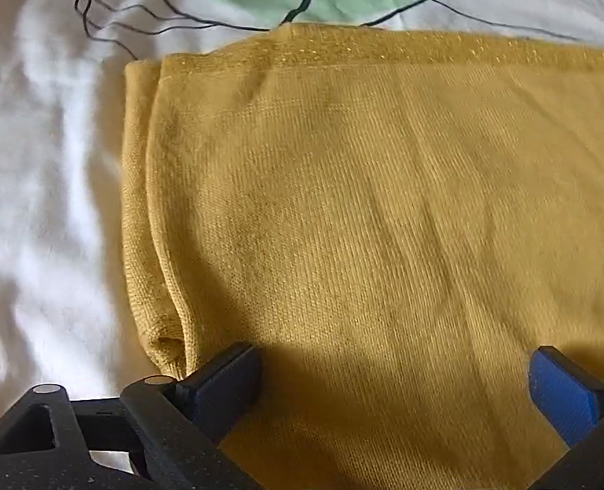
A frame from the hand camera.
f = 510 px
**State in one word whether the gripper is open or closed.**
Open

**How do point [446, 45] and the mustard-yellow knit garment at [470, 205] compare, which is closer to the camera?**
the mustard-yellow knit garment at [470, 205]

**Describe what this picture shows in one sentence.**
A black gripper with blue finger pads is positioned over a folded mustard-yellow knit cloth item lying on white fabric with black lines and a pale green patch.

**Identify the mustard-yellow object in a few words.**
A folded knit fabric item

